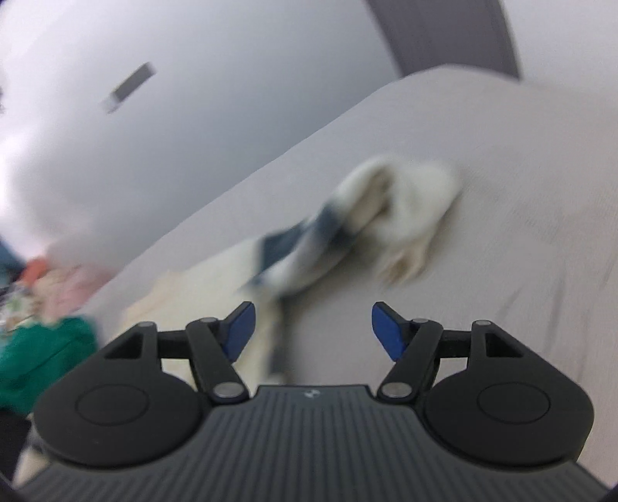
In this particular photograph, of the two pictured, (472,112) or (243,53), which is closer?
(472,112)

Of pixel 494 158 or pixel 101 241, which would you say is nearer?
pixel 494 158

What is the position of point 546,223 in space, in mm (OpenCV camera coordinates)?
(222, -19, 212)

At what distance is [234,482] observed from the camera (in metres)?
0.033

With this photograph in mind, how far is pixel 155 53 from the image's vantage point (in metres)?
1.072

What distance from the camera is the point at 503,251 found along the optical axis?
8.77 inches

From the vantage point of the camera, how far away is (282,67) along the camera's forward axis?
1319 millimetres

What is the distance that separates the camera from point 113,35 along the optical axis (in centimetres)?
92.0

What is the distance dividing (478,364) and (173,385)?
7.4 cm

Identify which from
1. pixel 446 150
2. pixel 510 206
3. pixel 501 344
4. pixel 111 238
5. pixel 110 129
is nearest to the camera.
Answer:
pixel 501 344

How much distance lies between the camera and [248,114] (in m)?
1.409

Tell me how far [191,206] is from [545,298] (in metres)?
1.691

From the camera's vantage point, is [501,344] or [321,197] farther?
[321,197]

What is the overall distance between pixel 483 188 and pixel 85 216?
77.07 inches

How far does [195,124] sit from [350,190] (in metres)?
1.419

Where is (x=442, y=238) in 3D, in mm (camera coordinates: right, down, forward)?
(125, -5, 266)

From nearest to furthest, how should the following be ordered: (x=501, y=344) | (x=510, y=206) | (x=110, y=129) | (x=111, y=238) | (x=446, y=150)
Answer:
(x=501, y=344) < (x=510, y=206) < (x=446, y=150) < (x=110, y=129) < (x=111, y=238)

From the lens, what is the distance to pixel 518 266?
206 millimetres

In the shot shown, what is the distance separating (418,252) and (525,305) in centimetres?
11.2

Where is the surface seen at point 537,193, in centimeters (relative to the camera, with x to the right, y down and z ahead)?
(23.5, -5.3, 23.7)

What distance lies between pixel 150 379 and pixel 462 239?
27.1 cm

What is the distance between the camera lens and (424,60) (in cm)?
123.2

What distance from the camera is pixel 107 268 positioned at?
5.168 ft
